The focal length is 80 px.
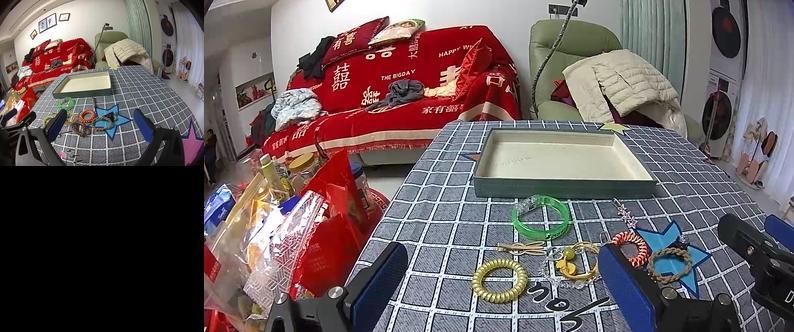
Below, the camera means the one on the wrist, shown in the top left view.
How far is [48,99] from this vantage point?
1.177 feet

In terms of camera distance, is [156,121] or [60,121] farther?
[156,121]

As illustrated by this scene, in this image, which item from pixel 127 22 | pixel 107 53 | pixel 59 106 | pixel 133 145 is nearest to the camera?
pixel 133 145

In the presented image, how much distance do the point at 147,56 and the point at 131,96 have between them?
0.849 metres

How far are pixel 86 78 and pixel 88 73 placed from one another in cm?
3.2

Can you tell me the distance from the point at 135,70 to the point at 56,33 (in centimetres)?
220.2

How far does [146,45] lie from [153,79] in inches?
43.42

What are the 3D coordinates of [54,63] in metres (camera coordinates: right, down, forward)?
(-0.929, -0.478, 1.356)

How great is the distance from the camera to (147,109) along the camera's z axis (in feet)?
0.749

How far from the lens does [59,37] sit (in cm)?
158.8

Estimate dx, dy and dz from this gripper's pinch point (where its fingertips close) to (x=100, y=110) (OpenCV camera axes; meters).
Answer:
(0.002, 0.044, 0.137)

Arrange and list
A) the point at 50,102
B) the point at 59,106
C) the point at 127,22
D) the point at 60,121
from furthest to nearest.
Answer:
the point at 127,22 → the point at 50,102 → the point at 59,106 → the point at 60,121

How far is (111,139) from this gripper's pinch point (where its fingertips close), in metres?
0.111

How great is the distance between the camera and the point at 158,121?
179 mm

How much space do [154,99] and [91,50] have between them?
66.66 inches

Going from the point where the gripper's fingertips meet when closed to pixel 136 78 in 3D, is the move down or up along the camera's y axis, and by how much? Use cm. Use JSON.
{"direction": "up", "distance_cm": 9.1}

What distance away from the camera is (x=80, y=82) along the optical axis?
46.5 cm

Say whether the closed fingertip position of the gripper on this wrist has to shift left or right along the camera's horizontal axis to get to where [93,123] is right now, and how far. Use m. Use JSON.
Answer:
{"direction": "left", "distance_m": 0.021}

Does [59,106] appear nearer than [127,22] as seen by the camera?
Yes

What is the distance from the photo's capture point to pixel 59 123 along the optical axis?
0.264 ft

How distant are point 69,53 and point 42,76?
77.7 centimetres

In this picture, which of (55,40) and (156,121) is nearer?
(156,121)

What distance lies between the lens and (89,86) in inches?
16.30

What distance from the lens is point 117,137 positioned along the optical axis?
0.171 meters

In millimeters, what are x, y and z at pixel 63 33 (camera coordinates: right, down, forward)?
(-970, -1411, 1556)

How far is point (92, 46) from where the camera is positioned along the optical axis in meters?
1.726

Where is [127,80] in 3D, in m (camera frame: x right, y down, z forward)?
(0.156, -0.040, 0.424)
